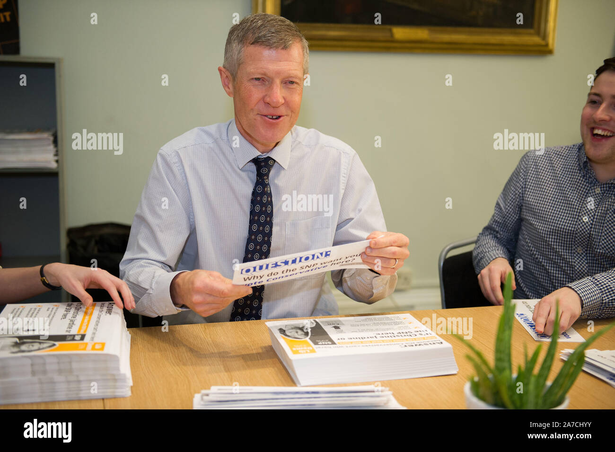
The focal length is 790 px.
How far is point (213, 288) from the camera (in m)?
1.222
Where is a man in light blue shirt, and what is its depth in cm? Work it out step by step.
Position in the image: (225, 186)
Edges: (218, 319), (302, 36)
Size in the image = sqrt((302 - 218)^2 + (319 - 36)^2) = 295 px
True size: about 56.7 cm
Depth = focal length * true size / size in the image = 790 * 56.7 / 295 = 151.8 cm
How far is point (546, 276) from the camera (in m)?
1.709
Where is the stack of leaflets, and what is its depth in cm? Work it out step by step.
Position in the image: (295, 398)
Edges: (194, 398), (405, 409)
Size in the image = sqrt((405 - 194)^2 + (409 - 398)^2) = 211 px
True size: about 27.8 cm
Depth = focal length * true size / size in the image = 790 * 27.8 / 211 = 104.1 cm
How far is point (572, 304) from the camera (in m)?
1.347
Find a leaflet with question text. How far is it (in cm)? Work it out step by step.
Position in the image: (300, 264)
Edges: (232, 278), (368, 244)
Size in the image = sqrt((368 - 232)^2 + (278 - 244)^2) = 140 px
True size: about 21.3 cm
Depth = focal length * true size / size in the image = 790 * 21.3 / 140 = 120.2 cm
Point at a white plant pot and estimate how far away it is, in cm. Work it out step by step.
Position in the image: (485, 406)
Edges: (465, 398), (567, 406)
Size in the image = sqrt((567 - 465)^2 + (406 - 398)^2) = 102 px
True size: about 12.5 cm
Depth = focal length * true size / size in the image = 790 * 12.5 / 102 = 96.8 cm
